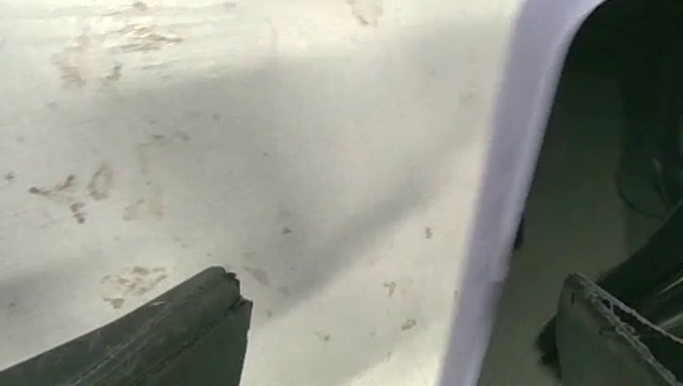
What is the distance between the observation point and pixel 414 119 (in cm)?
32.8

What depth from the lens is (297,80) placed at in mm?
272

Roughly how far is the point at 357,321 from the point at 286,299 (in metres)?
0.045

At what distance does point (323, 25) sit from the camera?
28.1cm

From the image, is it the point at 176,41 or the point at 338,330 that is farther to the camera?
the point at 338,330

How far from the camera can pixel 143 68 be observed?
224 mm

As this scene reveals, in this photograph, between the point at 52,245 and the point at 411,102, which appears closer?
the point at 52,245

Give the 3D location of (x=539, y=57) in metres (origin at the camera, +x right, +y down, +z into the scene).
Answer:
(0.032, -0.022, 0.109)

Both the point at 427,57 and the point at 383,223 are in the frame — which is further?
the point at 427,57

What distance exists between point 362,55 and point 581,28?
20.0 cm

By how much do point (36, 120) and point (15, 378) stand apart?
0.123 metres

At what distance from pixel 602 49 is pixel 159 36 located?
15.5 centimetres

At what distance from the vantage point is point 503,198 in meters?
0.128

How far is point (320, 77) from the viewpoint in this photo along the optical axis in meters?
0.281

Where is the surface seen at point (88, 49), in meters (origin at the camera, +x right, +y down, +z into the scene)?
(-0.071, -0.041, 0.210)

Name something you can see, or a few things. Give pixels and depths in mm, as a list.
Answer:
- case [513,198]: 127 mm

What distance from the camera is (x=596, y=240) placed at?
15.1 cm

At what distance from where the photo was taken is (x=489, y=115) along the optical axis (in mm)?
379
